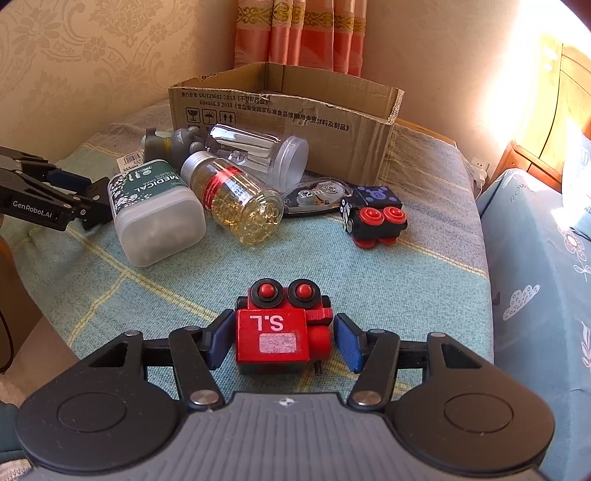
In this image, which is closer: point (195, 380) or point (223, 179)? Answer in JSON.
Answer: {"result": "point (195, 380)"}
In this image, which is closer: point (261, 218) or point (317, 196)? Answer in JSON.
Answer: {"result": "point (261, 218)"}
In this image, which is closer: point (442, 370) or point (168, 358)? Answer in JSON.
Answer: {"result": "point (442, 370)"}
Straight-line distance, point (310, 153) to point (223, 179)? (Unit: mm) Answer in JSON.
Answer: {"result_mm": 107}
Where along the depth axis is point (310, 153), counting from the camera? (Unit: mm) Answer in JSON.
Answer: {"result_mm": 258}
